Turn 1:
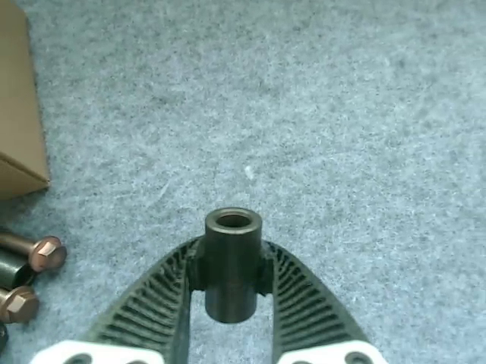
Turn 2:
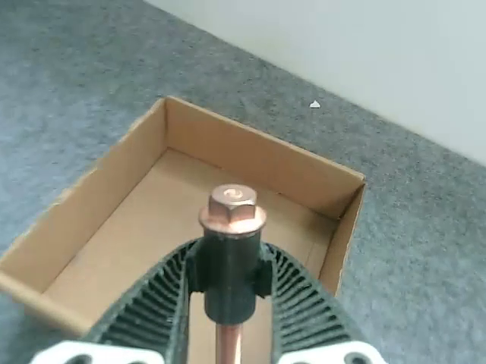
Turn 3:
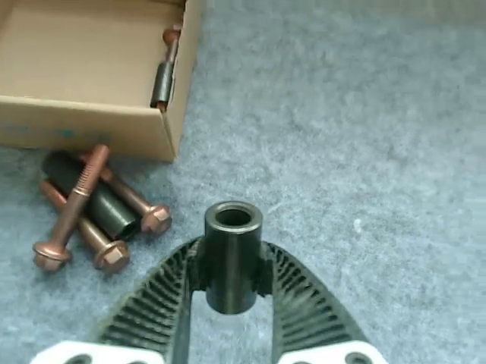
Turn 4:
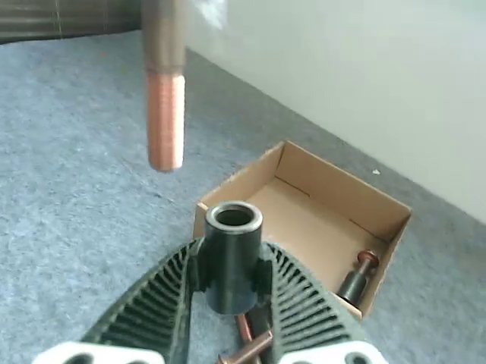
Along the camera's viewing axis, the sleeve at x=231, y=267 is 10.8 cm out.
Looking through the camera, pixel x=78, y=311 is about 25.1 cm away.
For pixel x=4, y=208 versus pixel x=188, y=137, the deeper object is pixel x=188, y=137.
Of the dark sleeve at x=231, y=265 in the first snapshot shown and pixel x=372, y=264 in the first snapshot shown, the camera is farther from pixel x=372, y=264 in the first snapshot shown.
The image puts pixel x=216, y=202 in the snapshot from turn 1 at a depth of 20.9 cm.
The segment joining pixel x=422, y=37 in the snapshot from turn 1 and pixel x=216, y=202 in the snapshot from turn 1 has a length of 18.5 cm.
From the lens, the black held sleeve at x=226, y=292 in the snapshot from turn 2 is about 11.1 cm away.
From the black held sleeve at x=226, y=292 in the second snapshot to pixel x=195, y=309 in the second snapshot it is 10.8 cm.
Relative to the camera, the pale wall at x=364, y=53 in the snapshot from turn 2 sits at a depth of 32.3 cm.
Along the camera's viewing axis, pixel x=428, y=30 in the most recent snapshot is 40.2 cm out.
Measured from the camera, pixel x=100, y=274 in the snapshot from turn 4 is 27.7 cm away.
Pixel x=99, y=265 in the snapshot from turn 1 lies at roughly 20.0 cm from the camera.
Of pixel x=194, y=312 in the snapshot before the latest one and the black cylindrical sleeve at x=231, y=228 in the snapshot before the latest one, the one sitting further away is pixel x=194, y=312 in the snapshot before the latest one.
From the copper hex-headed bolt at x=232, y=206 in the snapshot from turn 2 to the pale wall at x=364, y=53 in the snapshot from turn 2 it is 28.0 cm.
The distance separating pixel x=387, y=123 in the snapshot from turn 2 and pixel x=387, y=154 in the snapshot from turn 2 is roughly 4.6 cm.
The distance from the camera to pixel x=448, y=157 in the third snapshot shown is 24.5 cm.
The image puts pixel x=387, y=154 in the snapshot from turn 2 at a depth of 31.9 cm.
